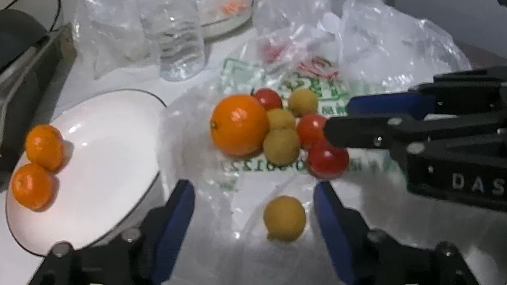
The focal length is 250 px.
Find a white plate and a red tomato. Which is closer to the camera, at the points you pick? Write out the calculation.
White plate: pixel (110, 170), depth: about 18.6 cm
Red tomato: pixel (328, 161), depth: about 15.3 cm
Compare the depths: 15.3 < 18.6
Closer to the camera: red tomato
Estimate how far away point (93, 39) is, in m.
0.303
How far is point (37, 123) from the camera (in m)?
0.270
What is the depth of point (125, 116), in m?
0.222
